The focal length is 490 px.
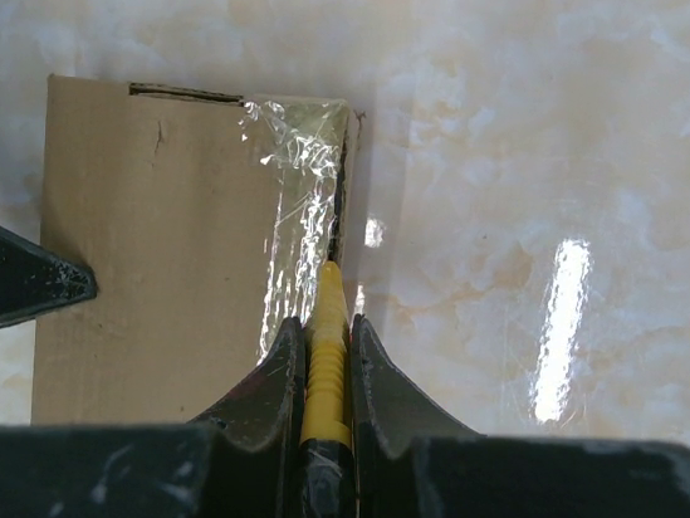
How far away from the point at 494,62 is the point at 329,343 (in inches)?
5.85

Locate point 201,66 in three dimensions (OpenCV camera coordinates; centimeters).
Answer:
(-6.6, -8.9, 22.8)

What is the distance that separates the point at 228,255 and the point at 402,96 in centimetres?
10.1

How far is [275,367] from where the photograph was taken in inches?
4.08

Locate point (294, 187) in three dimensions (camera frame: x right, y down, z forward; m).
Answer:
(-0.020, -0.028, 0.193)

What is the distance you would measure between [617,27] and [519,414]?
0.17m

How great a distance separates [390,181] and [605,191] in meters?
0.09

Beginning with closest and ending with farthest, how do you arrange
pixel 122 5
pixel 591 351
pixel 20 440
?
1. pixel 20 440
2. pixel 591 351
3. pixel 122 5

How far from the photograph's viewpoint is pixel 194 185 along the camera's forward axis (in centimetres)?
19.9

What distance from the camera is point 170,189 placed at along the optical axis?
0.660 feet

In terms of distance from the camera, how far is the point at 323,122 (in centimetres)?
18.9

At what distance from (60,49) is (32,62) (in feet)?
0.06

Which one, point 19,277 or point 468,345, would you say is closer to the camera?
point 19,277

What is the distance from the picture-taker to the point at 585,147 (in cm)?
20.4

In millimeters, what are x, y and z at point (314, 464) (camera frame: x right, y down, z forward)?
(-5, 37, 88)

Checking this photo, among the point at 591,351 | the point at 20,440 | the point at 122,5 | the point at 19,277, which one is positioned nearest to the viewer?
the point at 20,440

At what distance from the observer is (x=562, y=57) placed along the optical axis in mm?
202

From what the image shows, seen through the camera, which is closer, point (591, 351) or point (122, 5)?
point (591, 351)

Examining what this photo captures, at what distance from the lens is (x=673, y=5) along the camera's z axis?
193mm

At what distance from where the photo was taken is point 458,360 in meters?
0.22

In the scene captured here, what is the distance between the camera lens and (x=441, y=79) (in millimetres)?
211

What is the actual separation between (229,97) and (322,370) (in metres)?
0.13
